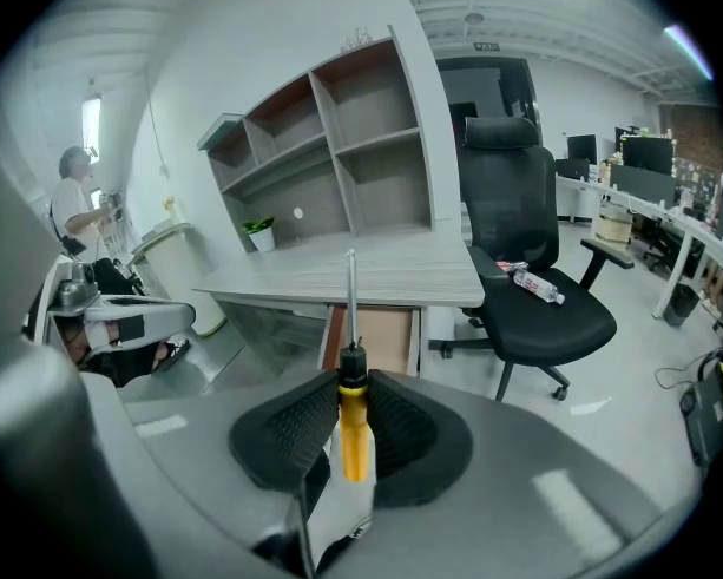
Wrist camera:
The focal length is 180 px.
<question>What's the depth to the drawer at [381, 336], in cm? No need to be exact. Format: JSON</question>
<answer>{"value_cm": 40}</answer>
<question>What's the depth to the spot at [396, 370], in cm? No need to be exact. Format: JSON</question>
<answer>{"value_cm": 36}</answer>
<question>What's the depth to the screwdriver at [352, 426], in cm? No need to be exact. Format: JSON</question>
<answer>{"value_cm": 11}</answer>
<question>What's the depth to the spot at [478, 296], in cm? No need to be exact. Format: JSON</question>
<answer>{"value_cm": 22}</answer>
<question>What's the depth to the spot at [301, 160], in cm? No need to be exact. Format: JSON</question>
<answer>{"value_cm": 58}</answer>
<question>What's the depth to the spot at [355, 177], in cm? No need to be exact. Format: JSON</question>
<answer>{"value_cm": 57}</answer>
